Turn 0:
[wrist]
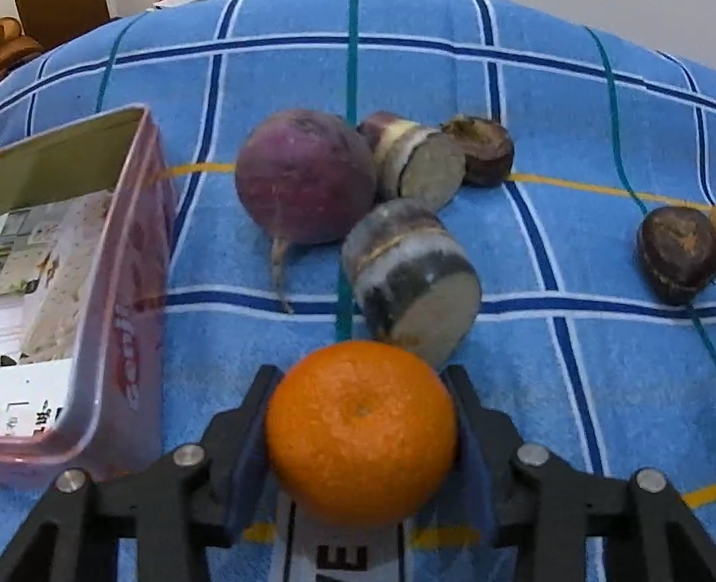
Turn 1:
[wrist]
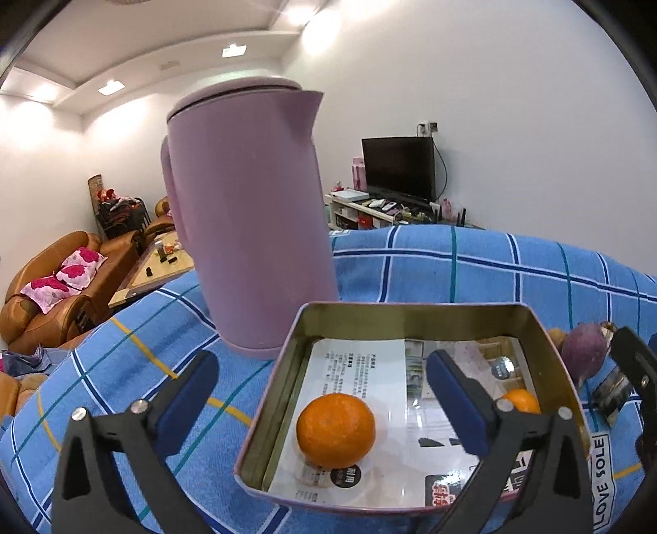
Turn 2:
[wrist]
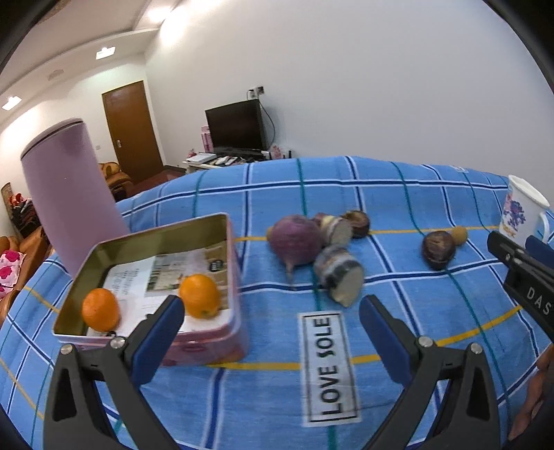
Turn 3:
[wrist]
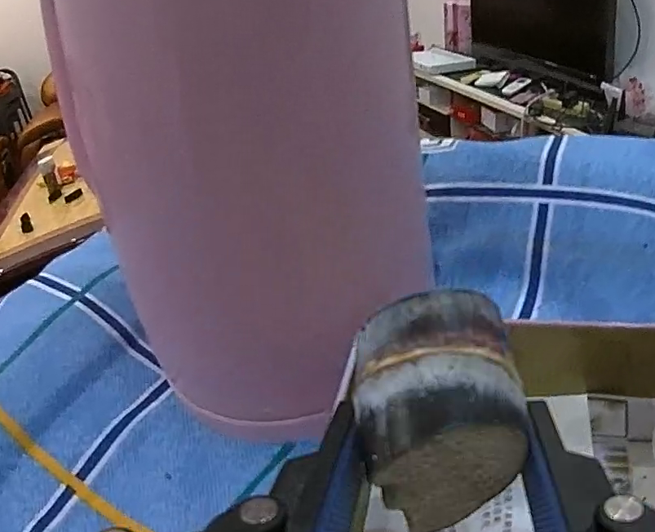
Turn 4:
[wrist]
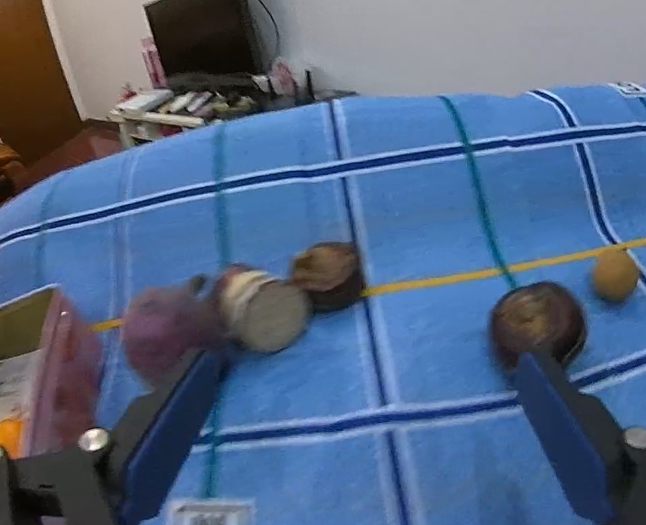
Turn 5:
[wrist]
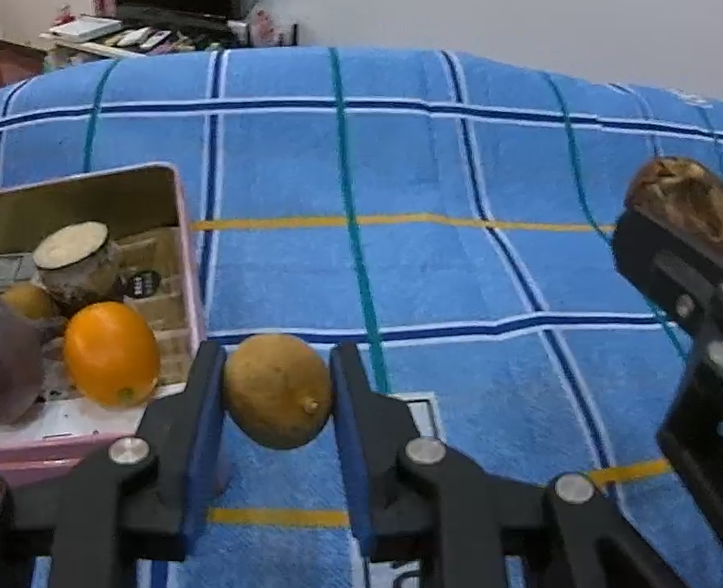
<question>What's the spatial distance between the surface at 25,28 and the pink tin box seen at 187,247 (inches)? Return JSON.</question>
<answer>{"answer_in": 150.3}</answer>
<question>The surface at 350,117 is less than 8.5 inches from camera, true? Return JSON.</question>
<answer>{"answer": false}</answer>
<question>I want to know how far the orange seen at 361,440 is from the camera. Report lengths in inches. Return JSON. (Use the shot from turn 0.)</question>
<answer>{"answer_in": 3.3}</answer>
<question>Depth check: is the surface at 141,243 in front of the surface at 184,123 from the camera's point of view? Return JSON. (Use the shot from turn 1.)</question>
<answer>{"answer": false}</answer>
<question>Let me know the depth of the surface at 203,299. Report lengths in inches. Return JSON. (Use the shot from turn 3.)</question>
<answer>{"answer_in": 6.6}</answer>
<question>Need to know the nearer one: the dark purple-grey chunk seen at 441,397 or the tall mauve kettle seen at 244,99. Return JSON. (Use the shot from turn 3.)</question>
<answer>{"answer": "dark purple-grey chunk"}</answer>
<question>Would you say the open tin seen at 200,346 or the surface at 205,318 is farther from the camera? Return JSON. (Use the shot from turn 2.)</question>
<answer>{"answer": "surface at 205,318"}</answer>
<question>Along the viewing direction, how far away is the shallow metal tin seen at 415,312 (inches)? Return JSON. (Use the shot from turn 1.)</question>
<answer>{"answer_in": 7.6}</answer>
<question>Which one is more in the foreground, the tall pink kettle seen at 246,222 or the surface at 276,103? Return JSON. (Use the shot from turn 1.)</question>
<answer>{"answer": "surface at 276,103"}</answer>
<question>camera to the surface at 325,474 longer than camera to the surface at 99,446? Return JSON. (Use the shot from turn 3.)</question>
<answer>{"answer": false}</answer>
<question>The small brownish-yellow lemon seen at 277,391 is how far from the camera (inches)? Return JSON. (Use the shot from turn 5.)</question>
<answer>{"answer_in": 4.2}</answer>
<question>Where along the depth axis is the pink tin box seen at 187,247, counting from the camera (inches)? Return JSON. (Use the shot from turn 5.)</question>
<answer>{"answer_in": 7.1}</answer>
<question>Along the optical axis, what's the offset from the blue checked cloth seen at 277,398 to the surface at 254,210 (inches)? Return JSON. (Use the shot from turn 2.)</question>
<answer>{"answer_in": 7.0}</answer>
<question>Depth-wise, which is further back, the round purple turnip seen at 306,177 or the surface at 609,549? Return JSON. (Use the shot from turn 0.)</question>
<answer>{"answer": "round purple turnip seen at 306,177"}</answer>
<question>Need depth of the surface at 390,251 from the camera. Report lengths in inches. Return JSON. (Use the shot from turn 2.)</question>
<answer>{"answer_in": 8.5}</answer>
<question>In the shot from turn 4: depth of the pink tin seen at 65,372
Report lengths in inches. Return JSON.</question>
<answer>{"answer_in": 7.0}</answer>
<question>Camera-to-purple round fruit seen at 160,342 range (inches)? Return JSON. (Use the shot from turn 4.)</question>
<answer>{"answer_in": 6.6}</answer>
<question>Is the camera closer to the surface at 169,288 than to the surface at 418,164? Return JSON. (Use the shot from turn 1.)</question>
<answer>{"answer": true}</answer>
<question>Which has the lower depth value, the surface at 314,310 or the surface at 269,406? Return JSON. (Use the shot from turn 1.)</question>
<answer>{"answer": "surface at 269,406"}</answer>
